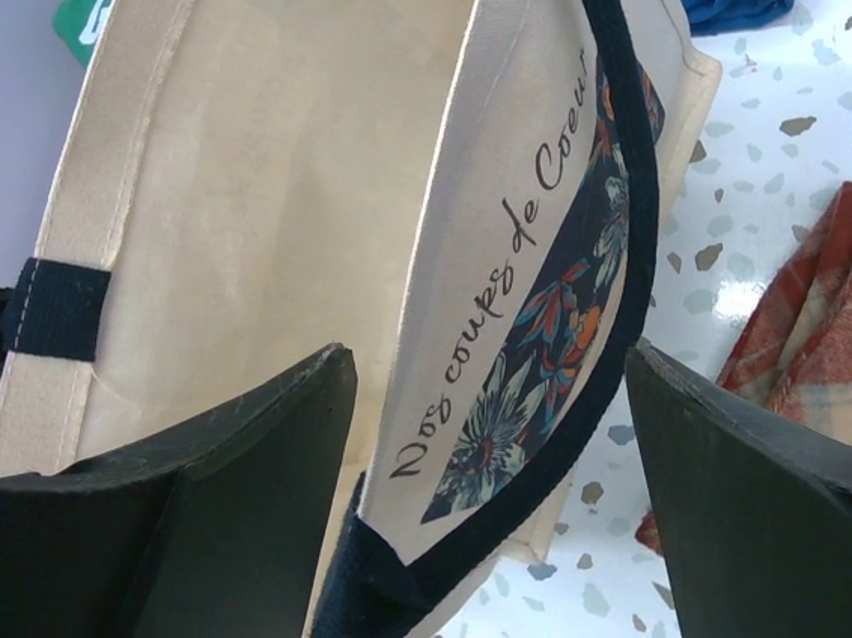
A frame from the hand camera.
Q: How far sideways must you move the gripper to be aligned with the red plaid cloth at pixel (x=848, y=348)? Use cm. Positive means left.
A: -16.9
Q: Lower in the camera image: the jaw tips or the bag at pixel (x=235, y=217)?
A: the jaw tips
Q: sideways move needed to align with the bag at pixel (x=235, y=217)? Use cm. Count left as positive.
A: +12.3
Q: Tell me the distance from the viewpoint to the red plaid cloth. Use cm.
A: 27.8
